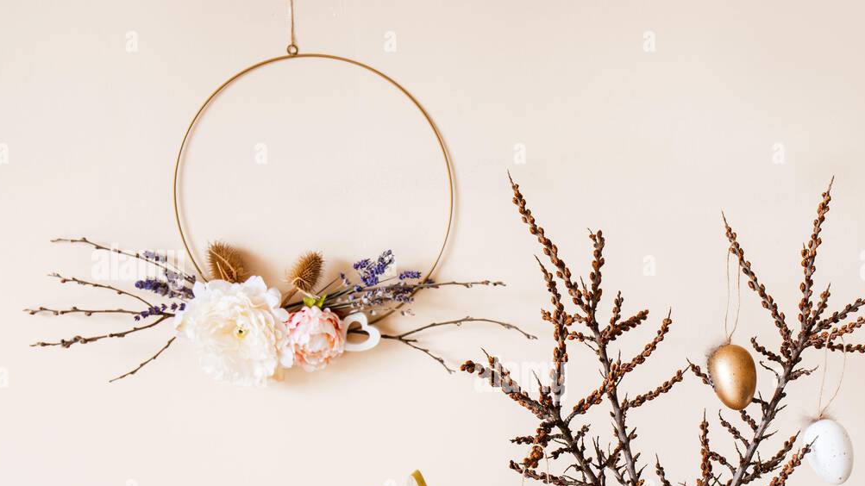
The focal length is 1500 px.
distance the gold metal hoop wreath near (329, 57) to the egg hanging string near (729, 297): 1.3 feet
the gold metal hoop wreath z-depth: 4.1 feet
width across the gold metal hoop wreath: 0.7 feet
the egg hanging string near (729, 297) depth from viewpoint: 4.2 feet
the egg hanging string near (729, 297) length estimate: 0.3 feet
